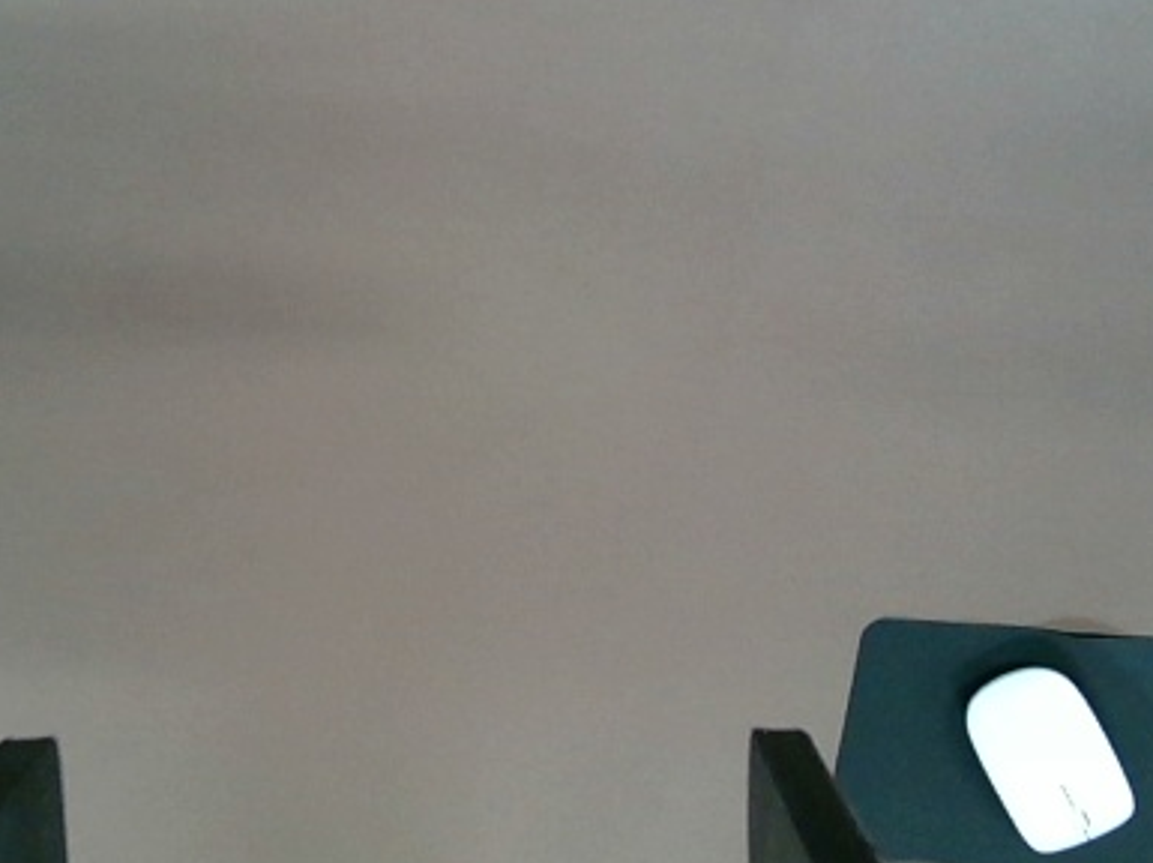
Hey, how wide's the white mouse in cm? Tell me briefly.
=> 5.7 cm or so.
Find the distance between the white mouse and the camera. Give it in cm. Tell me briefly.
=> Estimated at 54.6 cm.
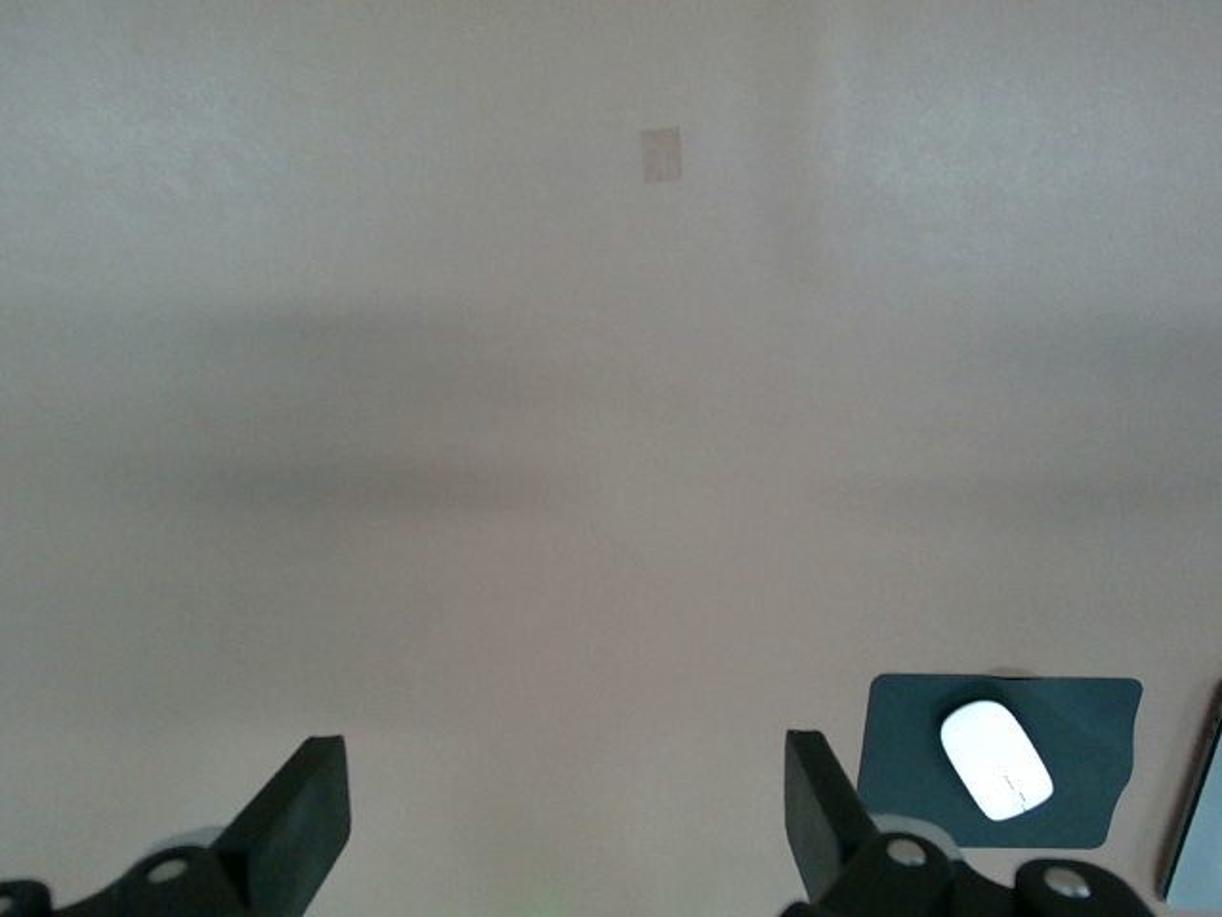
Hey, how wide's the mouse in cm? Tell me briefly.
=> 5.7 cm or so.
Find the distance between the mouse and the camera. Give it in cm. Tell me briefly.
=> Estimated at 54.3 cm.
